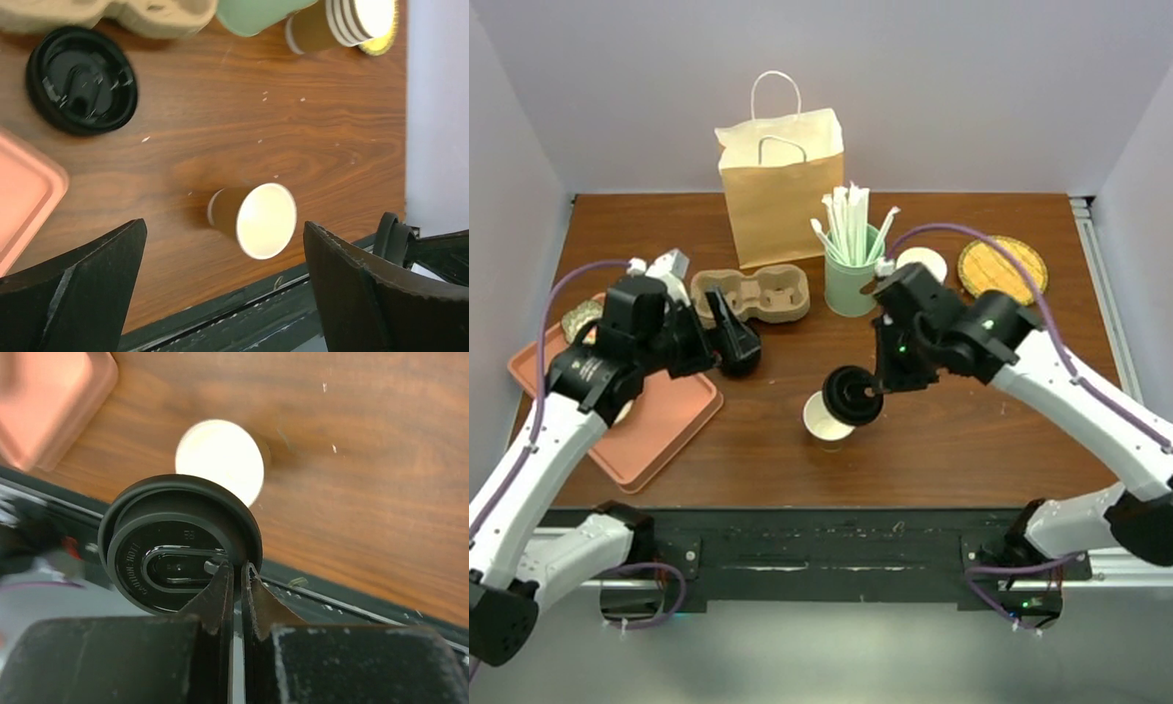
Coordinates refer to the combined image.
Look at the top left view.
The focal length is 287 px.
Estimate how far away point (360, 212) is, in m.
0.61
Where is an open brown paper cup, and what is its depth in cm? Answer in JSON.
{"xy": [253, 220], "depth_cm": 33.7}
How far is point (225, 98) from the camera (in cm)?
39.6
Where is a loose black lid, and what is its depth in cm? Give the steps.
Position in the image: (80, 79)
Edge pixels: (47, 119), (118, 47)
Apparent size = sqrt((118 - 47)^2 + (119 - 47)^2) = 101 px
Real size: about 9.0 cm
Distance from the camera = focal length * real size / apparent size = 287 * 9.0 / 101 = 25.6 cm
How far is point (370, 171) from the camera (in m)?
0.62
